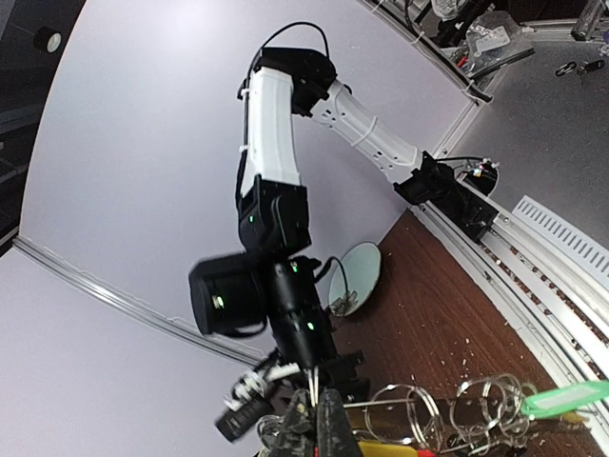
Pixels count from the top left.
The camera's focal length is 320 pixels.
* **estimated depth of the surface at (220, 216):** 76.8 centimeters
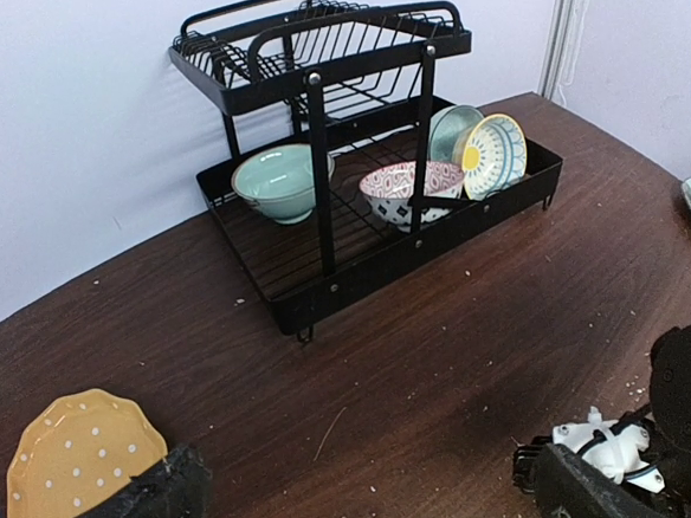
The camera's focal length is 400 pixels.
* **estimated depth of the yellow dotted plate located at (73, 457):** 28.9 centimeters
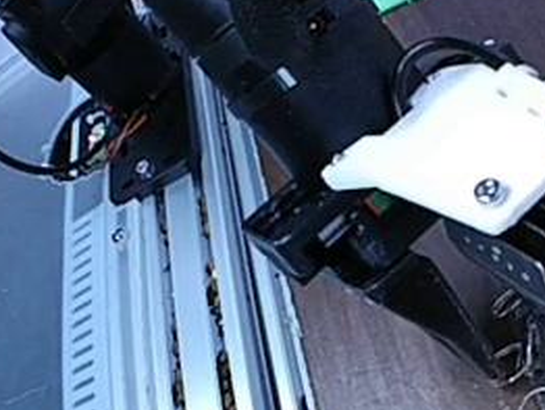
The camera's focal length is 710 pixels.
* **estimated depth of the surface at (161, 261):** 42.1 centimeters
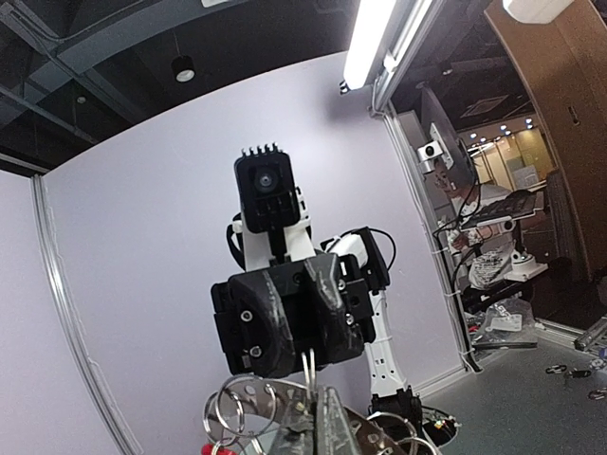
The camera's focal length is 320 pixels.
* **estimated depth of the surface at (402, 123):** 75.9 centimeters
